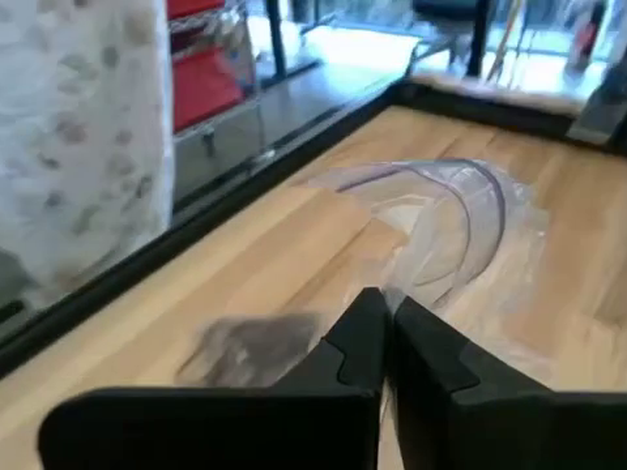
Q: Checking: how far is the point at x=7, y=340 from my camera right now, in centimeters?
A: 37.5
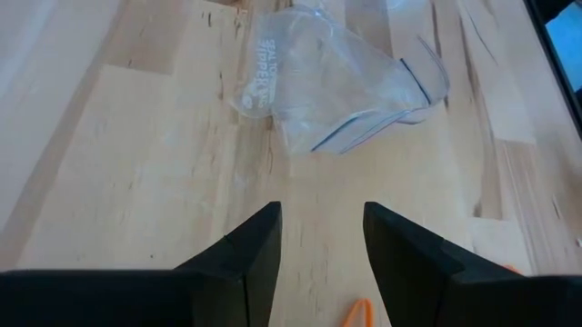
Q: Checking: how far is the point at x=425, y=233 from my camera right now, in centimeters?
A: 7.7
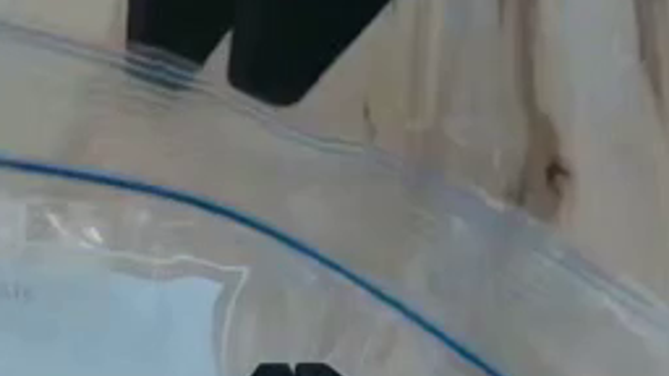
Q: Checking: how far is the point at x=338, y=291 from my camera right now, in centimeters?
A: 21.2
